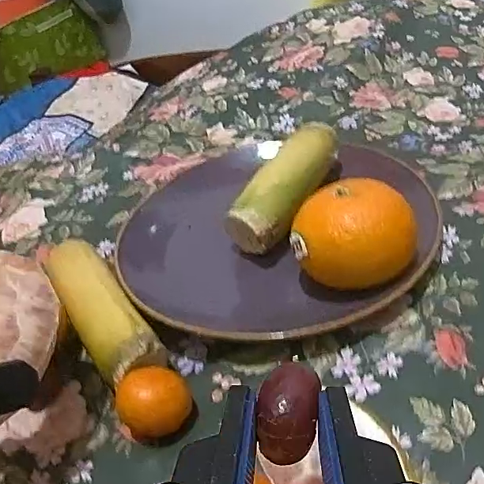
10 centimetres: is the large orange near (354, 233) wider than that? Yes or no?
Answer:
No
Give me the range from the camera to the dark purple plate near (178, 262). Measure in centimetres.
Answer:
29
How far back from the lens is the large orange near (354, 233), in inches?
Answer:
9
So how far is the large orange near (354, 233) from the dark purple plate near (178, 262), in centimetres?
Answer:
12
